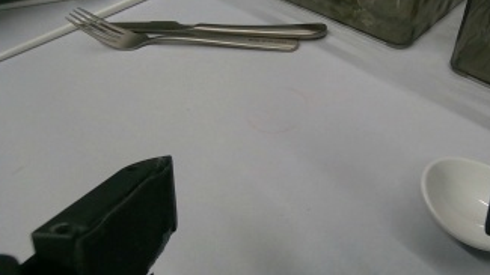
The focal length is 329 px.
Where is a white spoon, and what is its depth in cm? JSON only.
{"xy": [460, 200], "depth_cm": 14.8}
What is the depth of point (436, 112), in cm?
18.7
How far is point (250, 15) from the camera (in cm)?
28.0
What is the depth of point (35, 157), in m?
0.206
